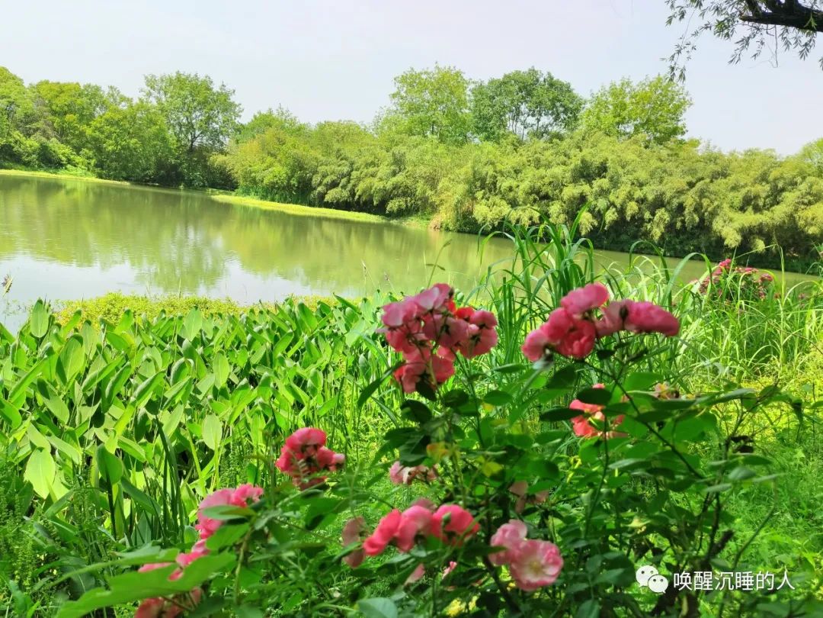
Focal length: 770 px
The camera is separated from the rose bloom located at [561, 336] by 861 mm.
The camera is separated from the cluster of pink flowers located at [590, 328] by 852 mm.
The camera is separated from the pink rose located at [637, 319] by 839 mm.
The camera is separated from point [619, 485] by 947 mm.
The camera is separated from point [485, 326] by 970 mm.
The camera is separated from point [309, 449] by 956 mm.
